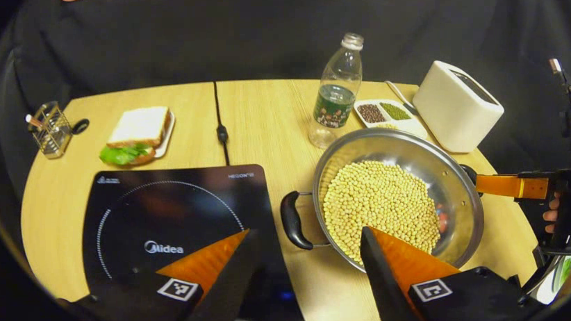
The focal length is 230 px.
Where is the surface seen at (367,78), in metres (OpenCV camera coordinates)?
(0.244, -0.276, 0.593)

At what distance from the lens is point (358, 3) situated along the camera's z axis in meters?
0.388

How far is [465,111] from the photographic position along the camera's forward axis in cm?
33.8

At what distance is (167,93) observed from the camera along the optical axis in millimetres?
484

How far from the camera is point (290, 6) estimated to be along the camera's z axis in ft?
1.294

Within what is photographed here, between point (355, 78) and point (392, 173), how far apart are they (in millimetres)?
195

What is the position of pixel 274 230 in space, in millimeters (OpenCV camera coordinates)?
(-14, 95, 255)

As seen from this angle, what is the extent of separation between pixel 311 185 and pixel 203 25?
1.550 feet

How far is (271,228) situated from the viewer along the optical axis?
256 mm

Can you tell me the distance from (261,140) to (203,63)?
0.317m

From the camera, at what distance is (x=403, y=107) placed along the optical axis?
1.678 ft

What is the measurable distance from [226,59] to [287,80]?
175mm

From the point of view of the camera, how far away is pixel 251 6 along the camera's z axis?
387mm

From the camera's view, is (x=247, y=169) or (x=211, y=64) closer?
(x=247, y=169)

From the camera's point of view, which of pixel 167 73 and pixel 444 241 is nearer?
pixel 444 241

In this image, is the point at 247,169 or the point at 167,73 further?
the point at 167,73

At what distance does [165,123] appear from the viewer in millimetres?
368
